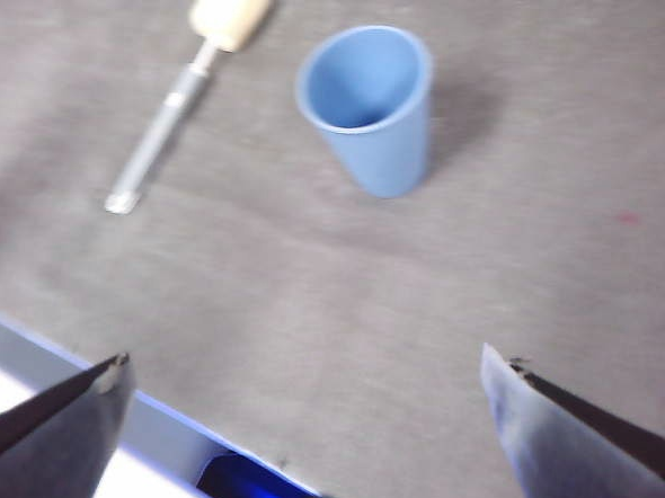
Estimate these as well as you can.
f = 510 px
[request] How much up or down, in end-effector terms, separates the jaws' aim from the cup? Answer in a sentence.
[reply] In the gripper frame, the vertical correction needed to align with the cup is 6.6 cm up.
[request] What lateral correction lines the TCP up with the cup? Answer in a sentence.
[reply] Relative to the jaws, the side-to-side position of the cup is 3.9 cm to the right.
[request] how far in front of the tool tip is the cup, along the approach
Answer in a sentence.
[reply] Moving straight along its axis, the tool tip reaches the level of the cup after 27.6 cm.
